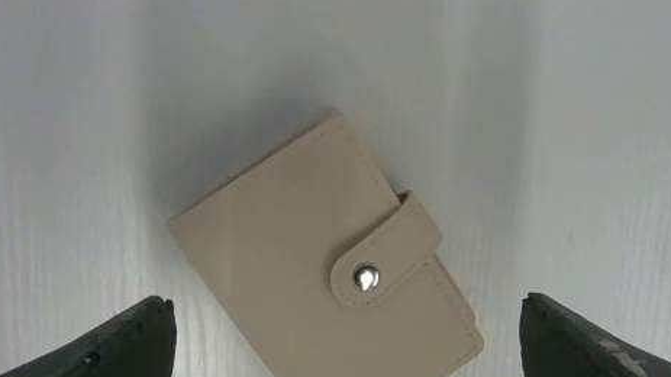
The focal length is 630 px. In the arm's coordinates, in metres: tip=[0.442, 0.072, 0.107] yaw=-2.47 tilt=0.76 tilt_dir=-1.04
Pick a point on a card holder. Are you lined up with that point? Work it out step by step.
Card holder: at (306, 244)
Where the gripper would land, going straight down: (319, 255)
Error right in the image ≈ -0.004 m
Error up in the image ≈ 0.005 m
Image right, in the arm's axes = (cos(yaw), sin(yaw)) = (cos(-2.47), sin(-2.47)) = (-0.783, -0.622)
Image up, in the arm's axes = (-sin(yaw), cos(yaw)) = (0.622, -0.783)
Move = error right × image right + error up × image up = -0.004 × (-0.783, -0.622) + 0.005 × (0.622, -0.783) = (0.006, -0.001) m
New position = tip + move = (0.442, 0.072) + (0.006, -0.001) = (0.448, 0.071) m
Distance to move = √(0.006² + (-0.001)²) = 0.006 m
Lined up (within 0.02 m)? 0.006 < 0.02, so yes
